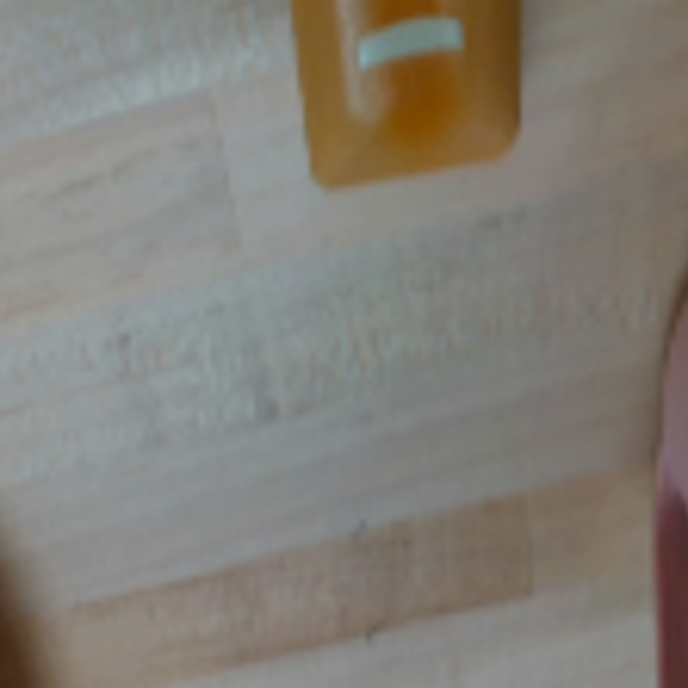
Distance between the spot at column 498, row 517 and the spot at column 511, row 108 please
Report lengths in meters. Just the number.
0.106
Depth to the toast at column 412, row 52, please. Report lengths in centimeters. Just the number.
14.4
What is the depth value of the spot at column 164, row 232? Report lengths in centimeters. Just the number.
18.7
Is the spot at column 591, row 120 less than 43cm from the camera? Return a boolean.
True
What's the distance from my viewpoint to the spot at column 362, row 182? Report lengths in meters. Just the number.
0.165
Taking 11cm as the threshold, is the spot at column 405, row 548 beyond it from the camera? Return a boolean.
True
